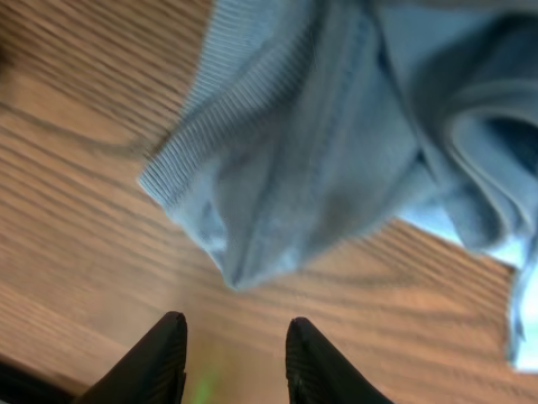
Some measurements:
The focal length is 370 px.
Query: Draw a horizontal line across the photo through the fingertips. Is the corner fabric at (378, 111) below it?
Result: no
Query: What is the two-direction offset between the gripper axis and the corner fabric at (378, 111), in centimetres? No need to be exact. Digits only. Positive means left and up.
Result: -4, 5
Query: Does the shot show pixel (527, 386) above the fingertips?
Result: no
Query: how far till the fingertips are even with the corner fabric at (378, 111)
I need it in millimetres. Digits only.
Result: 24
